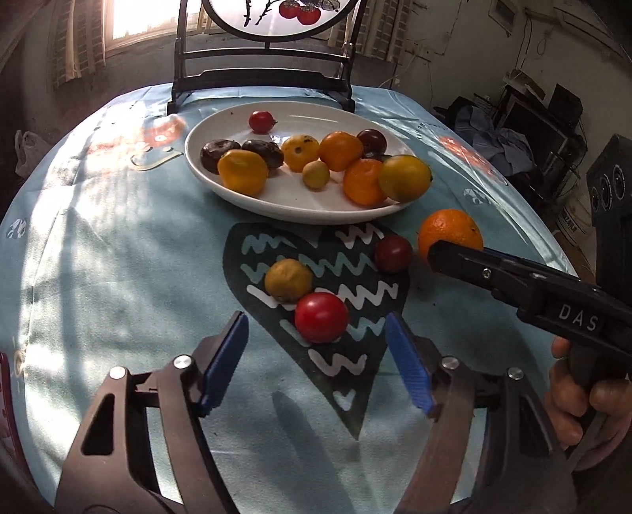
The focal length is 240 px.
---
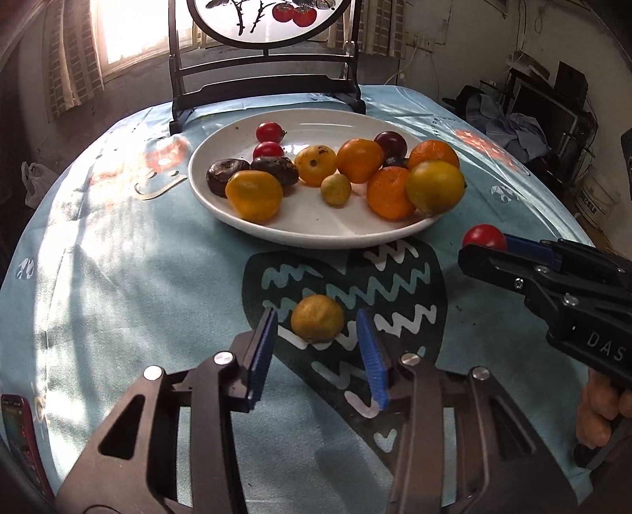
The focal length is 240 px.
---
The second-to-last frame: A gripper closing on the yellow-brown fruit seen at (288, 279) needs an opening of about 29 millimetres.
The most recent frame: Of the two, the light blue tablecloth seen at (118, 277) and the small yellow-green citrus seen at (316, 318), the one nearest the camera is the small yellow-green citrus.
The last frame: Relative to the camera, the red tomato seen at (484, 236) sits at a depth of 111 millimetres.
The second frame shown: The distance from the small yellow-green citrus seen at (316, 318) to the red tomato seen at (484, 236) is 103 millimetres.
